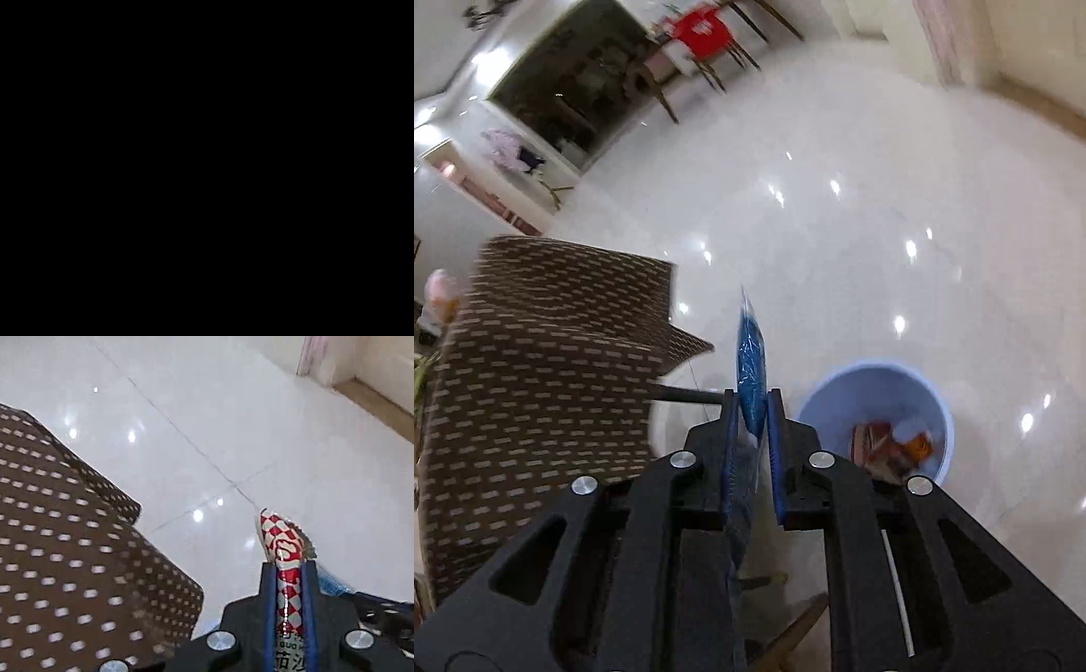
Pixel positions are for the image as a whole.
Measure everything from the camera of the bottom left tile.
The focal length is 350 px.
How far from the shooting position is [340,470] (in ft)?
4.000

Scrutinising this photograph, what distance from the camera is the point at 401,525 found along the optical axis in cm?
105.5

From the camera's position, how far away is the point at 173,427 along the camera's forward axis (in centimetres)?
133.2

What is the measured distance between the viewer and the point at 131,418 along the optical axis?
1.357 meters

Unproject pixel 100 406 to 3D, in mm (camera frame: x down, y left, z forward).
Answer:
(-403, 474, 1403)

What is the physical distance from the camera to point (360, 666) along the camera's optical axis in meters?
0.065

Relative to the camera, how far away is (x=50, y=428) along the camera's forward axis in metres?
1.311

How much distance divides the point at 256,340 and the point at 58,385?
1.174m

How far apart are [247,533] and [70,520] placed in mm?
891

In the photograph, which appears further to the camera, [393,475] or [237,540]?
[393,475]

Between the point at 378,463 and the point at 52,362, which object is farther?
the point at 52,362

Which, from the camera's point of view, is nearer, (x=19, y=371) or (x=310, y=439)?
(x=310, y=439)

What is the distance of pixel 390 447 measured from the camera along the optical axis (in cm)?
132.6

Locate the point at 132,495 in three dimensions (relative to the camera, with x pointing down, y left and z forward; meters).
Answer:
(-0.026, 0.244, 1.103)

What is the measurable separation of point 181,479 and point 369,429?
88.2 cm

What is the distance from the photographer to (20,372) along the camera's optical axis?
5.268 feet

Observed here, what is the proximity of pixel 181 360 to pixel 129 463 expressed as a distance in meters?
0.789
